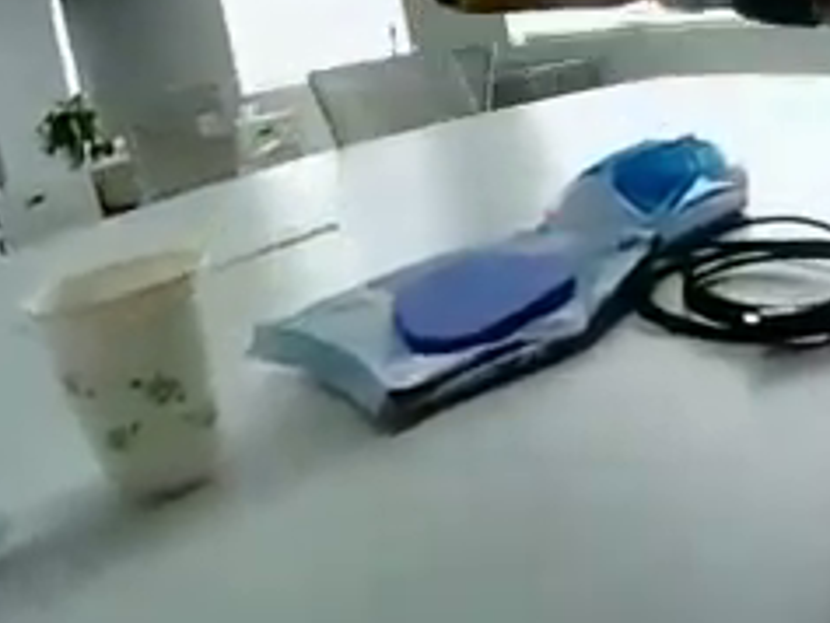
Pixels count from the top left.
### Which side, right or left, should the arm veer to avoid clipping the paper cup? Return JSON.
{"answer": "right"}

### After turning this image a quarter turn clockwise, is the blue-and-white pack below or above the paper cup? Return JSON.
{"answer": "below"}

